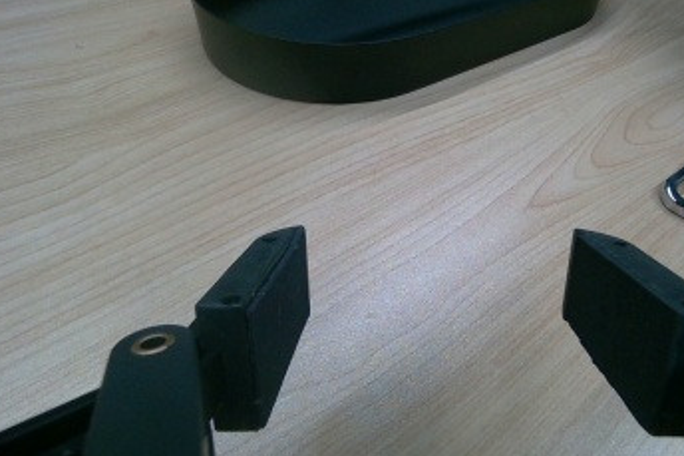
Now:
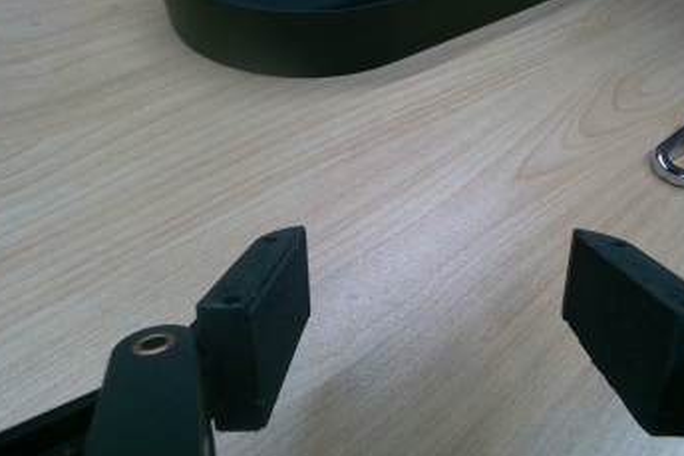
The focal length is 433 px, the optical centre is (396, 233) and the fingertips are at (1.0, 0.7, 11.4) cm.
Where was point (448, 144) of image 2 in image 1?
[464, 171]
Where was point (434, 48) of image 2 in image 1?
[452, 78]
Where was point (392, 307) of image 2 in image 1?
[408, 328]
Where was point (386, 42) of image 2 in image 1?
[407, 72]
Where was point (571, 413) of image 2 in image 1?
[579, 436]
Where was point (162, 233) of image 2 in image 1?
[192, 249]
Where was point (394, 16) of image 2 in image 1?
[415, 48]
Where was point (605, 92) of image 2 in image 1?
[616, 125]
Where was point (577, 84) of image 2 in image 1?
[589, 116]
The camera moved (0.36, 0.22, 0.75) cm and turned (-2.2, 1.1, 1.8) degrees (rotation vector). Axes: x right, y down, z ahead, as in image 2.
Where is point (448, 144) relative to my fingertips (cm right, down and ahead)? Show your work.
In image 1: (464, 171)
Lens distortion: small
With the camera's turn undone = (464, 171) rotated by (2.2, -1.1, -1.8) degrees = (454, 152)
Parallax in y = 152 - 144 = 8 px, too small to triangulate
Estimated depth ≈ 18.3 cm
Right of the camera = (x - centre x) · depth / focal length = (448 - 396) · 18.3 / 433 = 2.2 cm
Down from the camera = (y - centre y) · depth / focal length = (144 - 233) · 18.3 / 433 = -3.8 cm
From the fingertips = (right, down, depth) - fingertips = (2.2, -3.8, 18.3) - (1.0, 0.7, 11.4) = (1.2, -4.5, 6.9) cm
If I closed now, would that point be between the fingertips? no
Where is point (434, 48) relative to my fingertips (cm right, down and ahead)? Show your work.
In image 1: (452, 78)
Lens distortion: small
With the camera's turn undone = (452, 78) rotated by (2.2, -1.1, -1.8) degrees = (439, 58)
Parallax in y = 58 - 48 = 10 px
Pixels from centre = 58 - 233 = -175 px
Depth = (focal length · move down - pixels from centre · move ahead) / parallax = (433 · 0.22 - (-175) · 0.75) / 10 = (95.26 - (-131.25)) / 10 = 226.51 / 10 = 22.7 cm
Right of the camera = (x - centre x) · depth / focal length = (434 - 396) · 22.7 / 433 = 2.0 cm
Down from the camera = (y - centre y) · depth / focal length = (48 - 233) · 22.7 / 433 = -9.7 cm
From the fingertips = (right, down, depth) - fingertips = (2.0, -9.7, 22.7) - (1.0, 0.7, 11.4) = (1.0, -10.4, 11.3) cm
If I closed now, would that point be between the fingertips? no
